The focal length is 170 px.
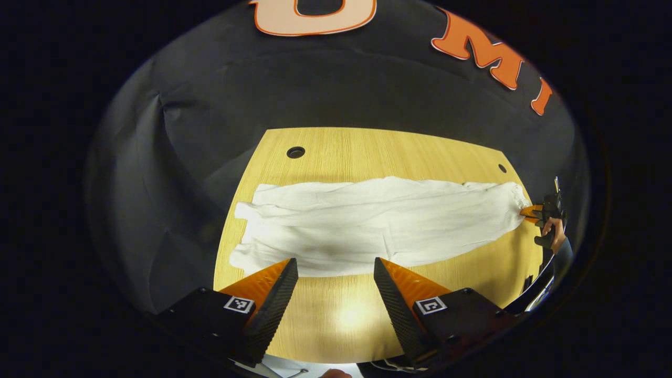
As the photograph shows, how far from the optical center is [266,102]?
386mm

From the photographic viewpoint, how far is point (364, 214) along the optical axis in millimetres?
360

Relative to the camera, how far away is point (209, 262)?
1.563ft

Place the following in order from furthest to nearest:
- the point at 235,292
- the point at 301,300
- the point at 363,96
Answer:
the point at 363,96 > the point at 301,300 > the point at 235,292

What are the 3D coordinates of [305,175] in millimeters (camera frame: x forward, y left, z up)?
(462, 83, 53)

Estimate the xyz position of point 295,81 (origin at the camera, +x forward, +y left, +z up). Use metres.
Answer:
(0.335, 0.102, 0.320)

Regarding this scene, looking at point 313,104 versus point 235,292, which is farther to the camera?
point 313,104

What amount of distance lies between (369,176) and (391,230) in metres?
0.190

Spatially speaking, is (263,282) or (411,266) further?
(411,266)

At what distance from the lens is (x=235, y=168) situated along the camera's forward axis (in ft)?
1.710

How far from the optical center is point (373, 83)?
0.350 metres

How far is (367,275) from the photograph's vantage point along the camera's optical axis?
27.9 cm

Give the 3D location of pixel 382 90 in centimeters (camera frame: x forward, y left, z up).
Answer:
(37.1, -13.1, 31.8)

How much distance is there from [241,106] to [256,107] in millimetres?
48

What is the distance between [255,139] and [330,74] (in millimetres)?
344

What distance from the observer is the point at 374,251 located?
1.020 ft

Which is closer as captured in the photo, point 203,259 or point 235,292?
point 235,292

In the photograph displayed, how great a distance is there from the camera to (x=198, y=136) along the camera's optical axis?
1.152 feet

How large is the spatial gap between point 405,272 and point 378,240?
0.704 feet

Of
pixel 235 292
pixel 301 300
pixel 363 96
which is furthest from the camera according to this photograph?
pixel 363 96

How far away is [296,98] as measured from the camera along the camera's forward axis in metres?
0.391

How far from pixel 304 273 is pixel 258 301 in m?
0.228

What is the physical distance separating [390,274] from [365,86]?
46.8 cm
